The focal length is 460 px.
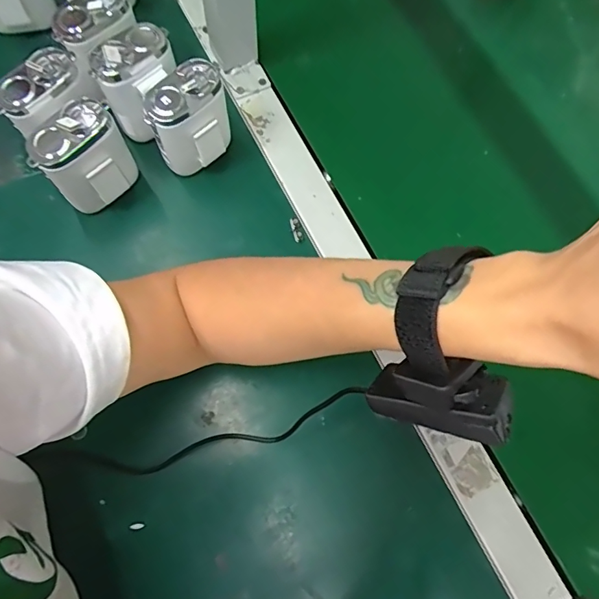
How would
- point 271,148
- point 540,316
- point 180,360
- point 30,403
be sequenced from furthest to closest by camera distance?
point 271,148, point 180,360, point 30,403, point 540,316

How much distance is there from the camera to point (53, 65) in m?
0.377

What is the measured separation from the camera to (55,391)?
22.8cm

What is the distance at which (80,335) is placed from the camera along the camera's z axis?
0.777ft

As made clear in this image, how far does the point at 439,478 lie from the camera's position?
0.367 meters

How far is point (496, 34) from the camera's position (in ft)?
2.099

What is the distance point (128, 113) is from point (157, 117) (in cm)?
5.8

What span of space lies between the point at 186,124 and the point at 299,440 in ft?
0.884

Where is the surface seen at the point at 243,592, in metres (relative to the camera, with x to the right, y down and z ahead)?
(-0.042, 0.218, 0.345)

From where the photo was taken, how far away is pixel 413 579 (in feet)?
1.156

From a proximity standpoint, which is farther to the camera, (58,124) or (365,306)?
(58,124)

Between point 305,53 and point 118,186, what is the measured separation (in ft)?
0.814

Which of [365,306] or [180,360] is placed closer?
[365,306]

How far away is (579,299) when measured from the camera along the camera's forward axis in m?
0.167

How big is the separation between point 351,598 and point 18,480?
249mm

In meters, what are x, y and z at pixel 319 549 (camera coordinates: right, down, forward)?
(0.015, 0.191, 0.355)

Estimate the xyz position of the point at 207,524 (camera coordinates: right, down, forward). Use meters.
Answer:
(-0.070, 0.172, 0.355)

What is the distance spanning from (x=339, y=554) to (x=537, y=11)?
2.292 feet

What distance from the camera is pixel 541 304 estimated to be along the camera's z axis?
0.589 ft

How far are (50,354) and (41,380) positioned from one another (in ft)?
0.040

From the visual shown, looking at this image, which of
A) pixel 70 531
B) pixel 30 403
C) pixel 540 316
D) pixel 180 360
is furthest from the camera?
pixel 70 531

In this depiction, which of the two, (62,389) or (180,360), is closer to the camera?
(62,389)

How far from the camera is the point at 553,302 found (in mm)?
175
